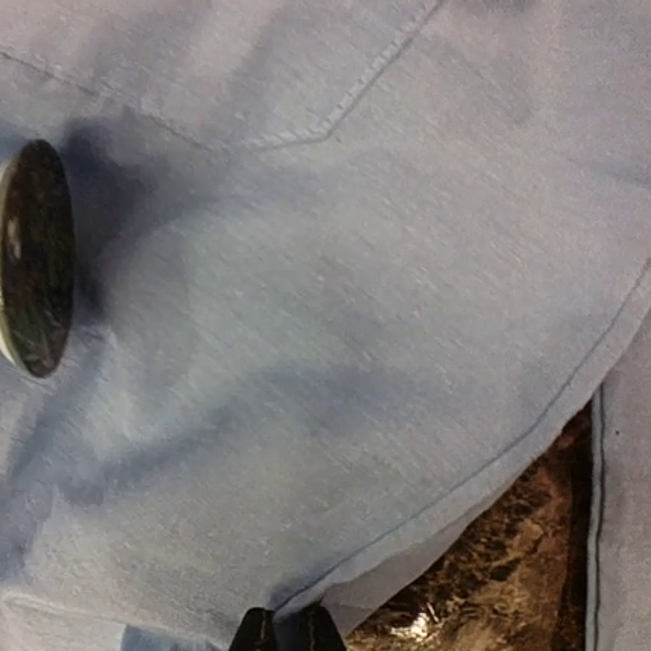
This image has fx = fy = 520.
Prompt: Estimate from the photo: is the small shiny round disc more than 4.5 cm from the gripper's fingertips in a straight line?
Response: yes

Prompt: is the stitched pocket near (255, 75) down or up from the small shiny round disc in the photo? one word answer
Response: up

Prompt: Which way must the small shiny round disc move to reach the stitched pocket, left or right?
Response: right

